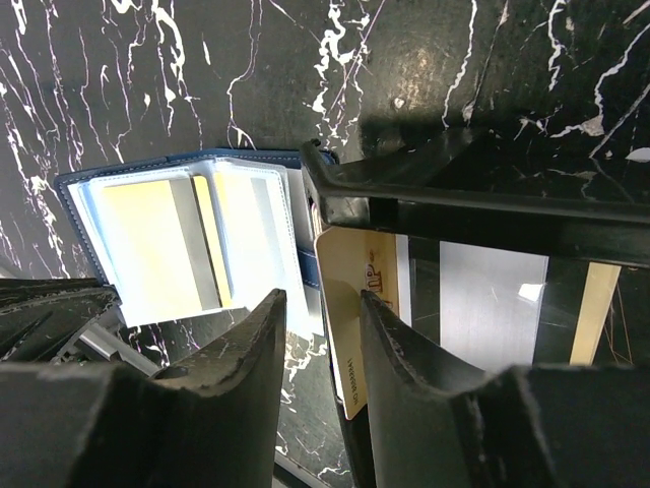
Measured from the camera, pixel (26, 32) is 0.263 m away.
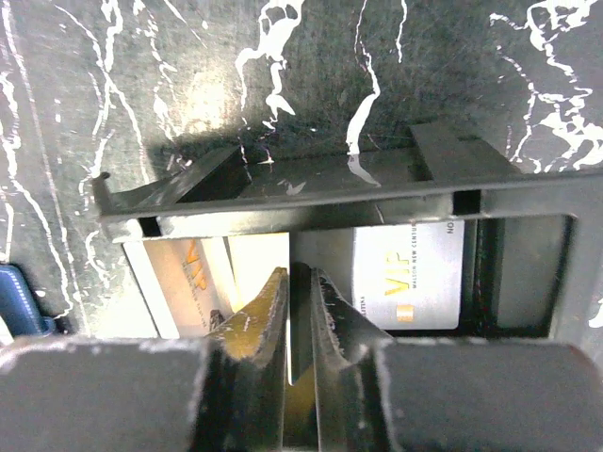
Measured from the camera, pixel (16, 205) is 0.212 m away.
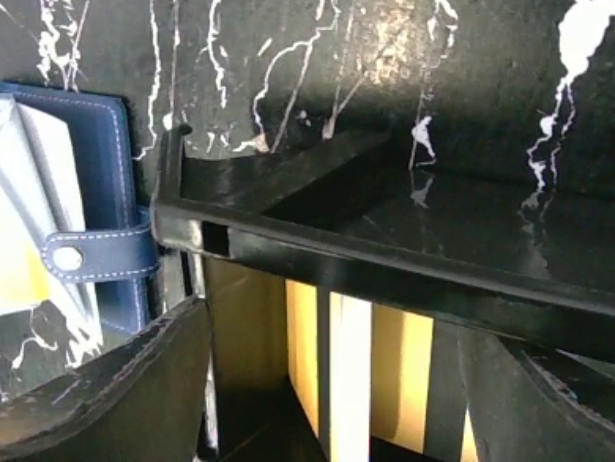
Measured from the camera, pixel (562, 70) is 0.152 m away.
